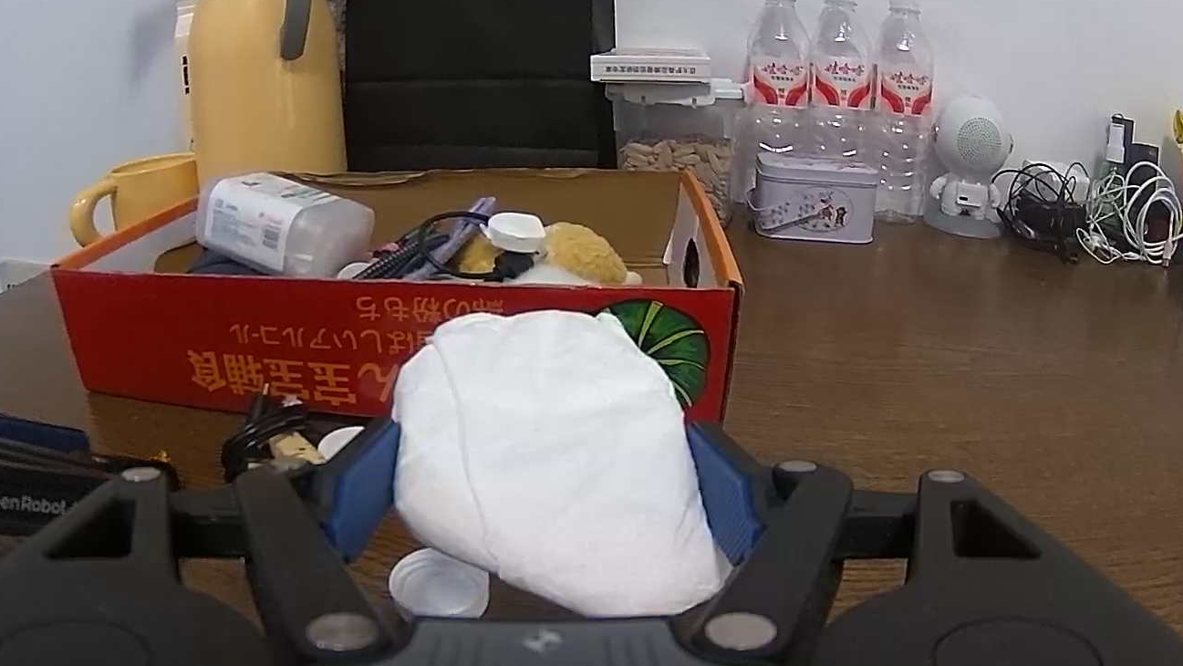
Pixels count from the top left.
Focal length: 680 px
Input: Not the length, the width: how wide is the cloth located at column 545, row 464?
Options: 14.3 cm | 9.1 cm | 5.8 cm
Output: 5.8 cm
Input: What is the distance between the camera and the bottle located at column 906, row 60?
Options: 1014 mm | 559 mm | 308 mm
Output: 559 mm
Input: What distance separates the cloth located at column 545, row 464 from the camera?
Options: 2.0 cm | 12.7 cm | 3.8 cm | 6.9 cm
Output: 12.7 cm
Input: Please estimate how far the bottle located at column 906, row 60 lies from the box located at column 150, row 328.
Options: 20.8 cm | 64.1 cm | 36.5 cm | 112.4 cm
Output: 64.1 cm
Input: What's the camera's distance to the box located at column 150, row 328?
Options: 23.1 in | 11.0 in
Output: 11.0 in
